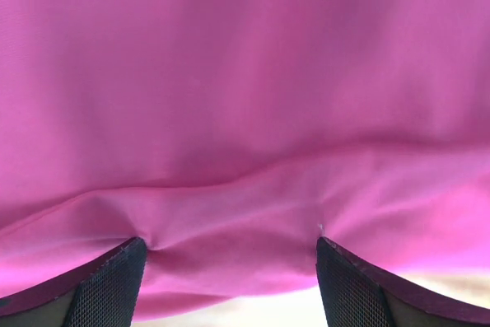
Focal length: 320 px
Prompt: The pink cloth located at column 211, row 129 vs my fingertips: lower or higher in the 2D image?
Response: higher

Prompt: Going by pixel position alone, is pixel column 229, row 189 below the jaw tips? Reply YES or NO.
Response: NO

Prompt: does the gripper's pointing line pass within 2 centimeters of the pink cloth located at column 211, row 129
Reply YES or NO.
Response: NO

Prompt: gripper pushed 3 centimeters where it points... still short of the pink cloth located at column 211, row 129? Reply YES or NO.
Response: NO

